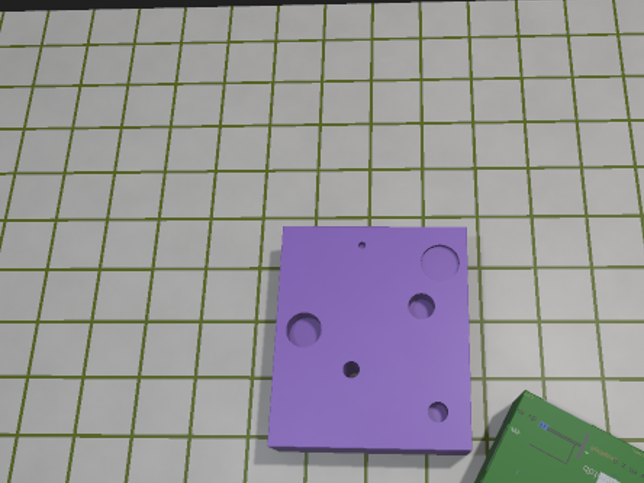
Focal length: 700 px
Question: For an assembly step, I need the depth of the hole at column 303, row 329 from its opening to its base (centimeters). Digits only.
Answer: 2

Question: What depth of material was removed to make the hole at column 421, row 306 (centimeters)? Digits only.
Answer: 2

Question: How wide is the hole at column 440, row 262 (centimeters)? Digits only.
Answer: 3

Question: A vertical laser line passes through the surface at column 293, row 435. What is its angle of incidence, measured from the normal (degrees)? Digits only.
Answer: 0

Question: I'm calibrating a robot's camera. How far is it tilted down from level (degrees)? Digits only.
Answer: 68

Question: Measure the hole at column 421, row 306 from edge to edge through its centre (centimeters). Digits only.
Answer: 2

